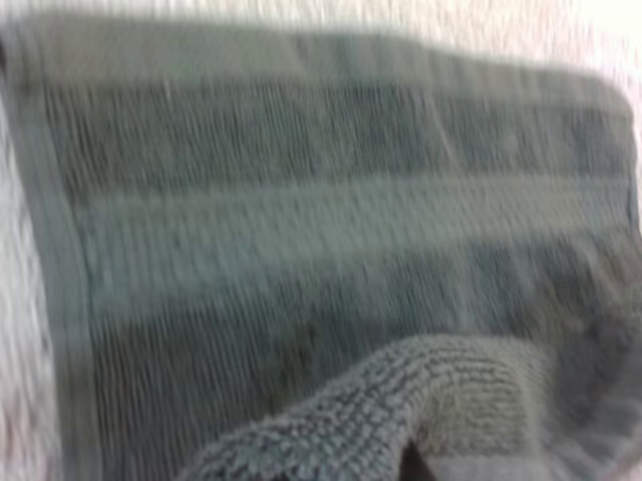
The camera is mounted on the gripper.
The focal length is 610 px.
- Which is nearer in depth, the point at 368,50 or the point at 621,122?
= point at 368,50
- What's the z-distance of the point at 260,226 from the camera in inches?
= 5
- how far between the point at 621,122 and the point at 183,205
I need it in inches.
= 7
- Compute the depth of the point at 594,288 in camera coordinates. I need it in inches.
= 7
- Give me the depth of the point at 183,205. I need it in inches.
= 4
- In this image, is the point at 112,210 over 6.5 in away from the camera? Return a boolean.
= False
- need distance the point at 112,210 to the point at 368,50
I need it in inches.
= 3
